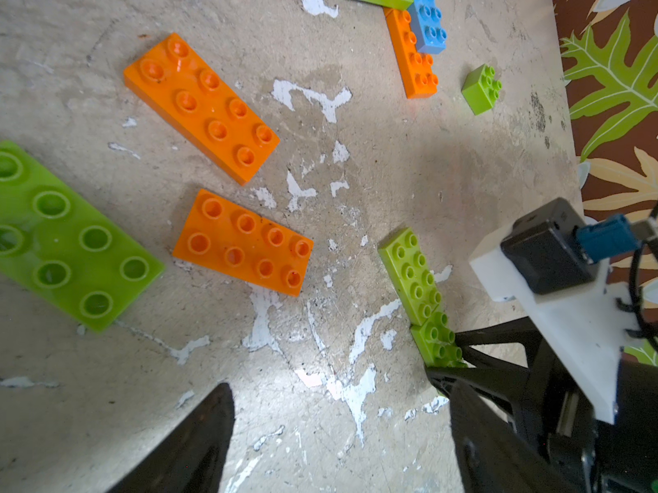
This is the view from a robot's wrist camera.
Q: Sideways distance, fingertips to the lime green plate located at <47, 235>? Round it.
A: 10cm left
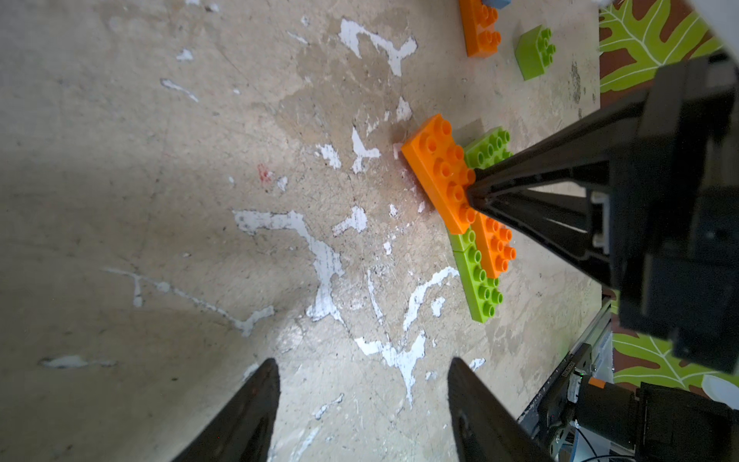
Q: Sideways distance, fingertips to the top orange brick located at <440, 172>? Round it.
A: 4cm right
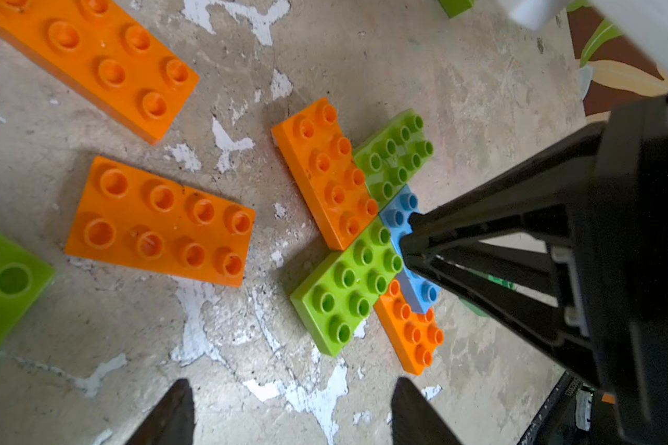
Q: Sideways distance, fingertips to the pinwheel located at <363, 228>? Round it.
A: 3cm right
